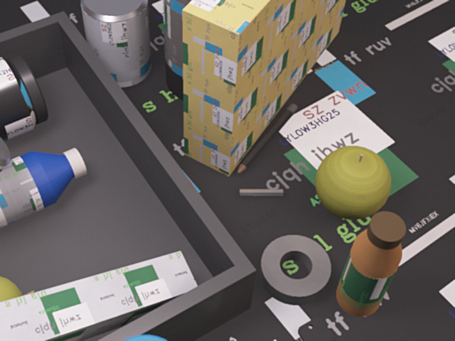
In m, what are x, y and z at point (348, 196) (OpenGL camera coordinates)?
(0.119, -0.026, -0.674)

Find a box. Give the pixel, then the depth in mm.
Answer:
[246, 69], 644 mm

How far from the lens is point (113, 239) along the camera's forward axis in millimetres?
693

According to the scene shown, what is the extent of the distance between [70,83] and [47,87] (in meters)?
0.027

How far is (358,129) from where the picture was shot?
802 millimetres

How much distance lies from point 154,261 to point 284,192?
192 millimetres

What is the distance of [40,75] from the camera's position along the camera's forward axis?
2.705ft

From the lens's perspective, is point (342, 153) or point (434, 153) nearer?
point (342, 153)

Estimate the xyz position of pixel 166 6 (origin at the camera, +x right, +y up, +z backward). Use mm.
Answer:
(-66, 176, -727)

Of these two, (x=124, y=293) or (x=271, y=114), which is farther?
(x=271, y=114)

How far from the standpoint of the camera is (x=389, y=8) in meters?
0.940

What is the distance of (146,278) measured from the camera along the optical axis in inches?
23.43

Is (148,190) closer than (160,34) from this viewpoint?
Yes

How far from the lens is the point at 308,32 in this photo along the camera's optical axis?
77.5cm

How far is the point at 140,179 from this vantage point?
74.0 cm

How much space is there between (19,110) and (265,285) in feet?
1.026

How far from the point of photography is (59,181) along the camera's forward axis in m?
0.685

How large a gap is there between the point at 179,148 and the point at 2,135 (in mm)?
191
